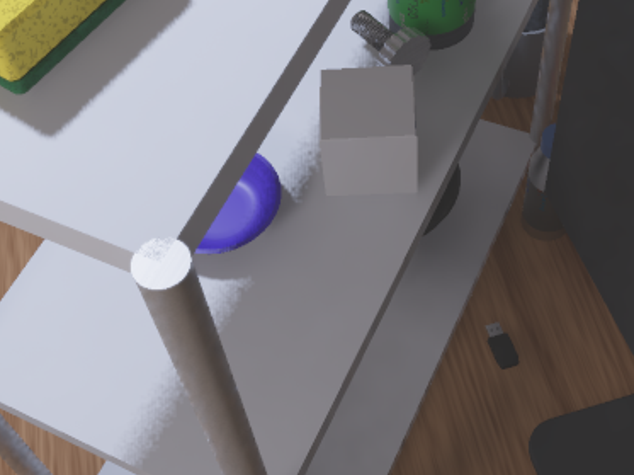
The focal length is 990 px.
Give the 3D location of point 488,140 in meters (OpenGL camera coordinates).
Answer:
(0.164, 0.093, -0.951)

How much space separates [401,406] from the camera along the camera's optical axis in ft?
2.656

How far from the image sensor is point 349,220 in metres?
0.601

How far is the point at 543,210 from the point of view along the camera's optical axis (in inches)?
34.05

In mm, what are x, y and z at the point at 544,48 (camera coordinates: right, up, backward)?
(192, 160, -844)

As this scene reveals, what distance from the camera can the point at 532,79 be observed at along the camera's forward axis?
0.974 metres

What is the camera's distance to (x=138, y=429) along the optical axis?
0.537 meters

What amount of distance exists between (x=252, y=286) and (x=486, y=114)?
480 mm

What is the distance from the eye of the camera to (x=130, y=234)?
0.959 feet

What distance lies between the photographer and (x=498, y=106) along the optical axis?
0.992 metres

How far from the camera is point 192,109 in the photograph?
31.7cm

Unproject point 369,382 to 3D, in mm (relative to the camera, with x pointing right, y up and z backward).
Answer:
(43, -120, -823)

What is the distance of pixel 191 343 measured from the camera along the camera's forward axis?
12.20 inches
